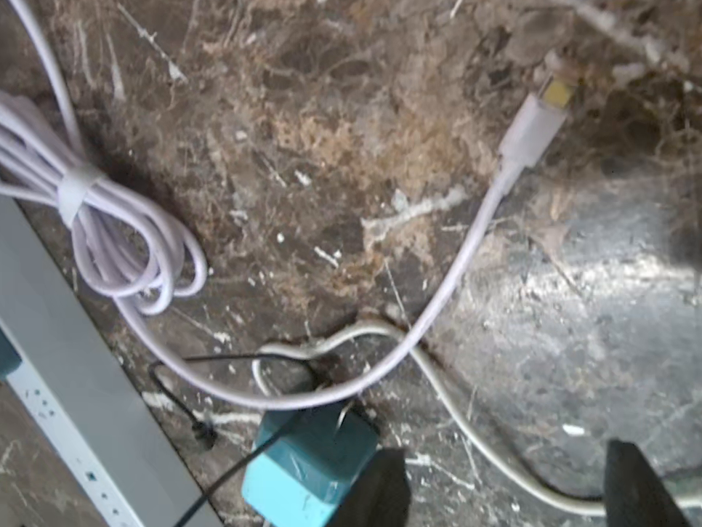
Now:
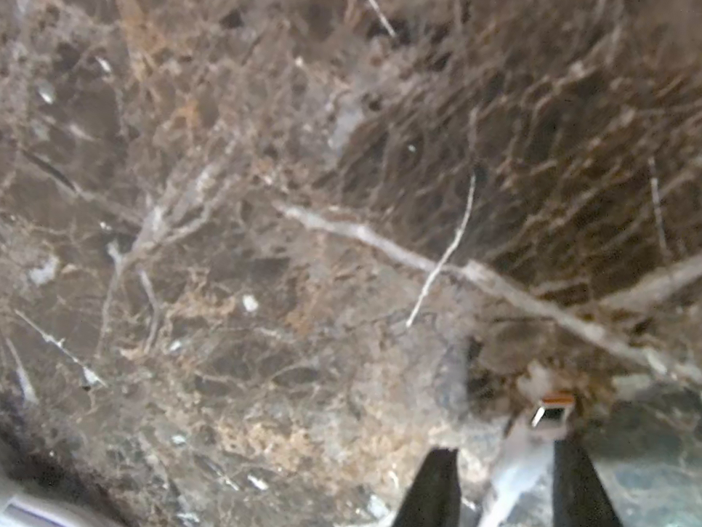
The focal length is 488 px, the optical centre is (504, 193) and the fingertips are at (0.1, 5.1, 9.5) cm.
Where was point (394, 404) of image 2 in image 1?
[428, 96]
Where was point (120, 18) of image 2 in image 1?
out of view
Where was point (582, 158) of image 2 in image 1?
out of view
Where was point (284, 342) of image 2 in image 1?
[344, 33]
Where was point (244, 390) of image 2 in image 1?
[304, 84]
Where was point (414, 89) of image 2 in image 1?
out of view
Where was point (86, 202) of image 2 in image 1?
out of view
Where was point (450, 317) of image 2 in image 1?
[488, 7]
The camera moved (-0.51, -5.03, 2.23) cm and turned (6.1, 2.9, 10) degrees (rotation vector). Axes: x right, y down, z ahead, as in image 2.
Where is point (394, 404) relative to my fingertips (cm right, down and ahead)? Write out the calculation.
Same point in image 1: (428, 96)
Lens distortion: small, but non-square pixels can throw off triangulation
Depth by eye ≈ 11.1 cm
Right of the camera ≈ -2.5 cm
Down from the camera ≈ 4.5 cm
Offset = (right, down, depth) − fingertips = (-2.5, 4.5, 11.1) − (0.1, 5.1, 9.5) = (-2.6, -0.6, 1.6) cm
If I closed now, would that point be between the fingertips? no
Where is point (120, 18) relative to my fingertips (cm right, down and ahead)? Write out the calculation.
Same point in image 1: out of view, so can't triangulate
Depth by eye ≈ 9.8 cm
Right of the camera ≈ -7.7 cm
Down from the camera ≈ -3.3 cm
Offset = (right, down, depth) − fingertips = (-7.7, -3.3, 9.8) − (0.1, 5.1, 9.5) = (-7.8, -8.4, 0.3) cm
If I closed now, would that point be between the fingertips? no
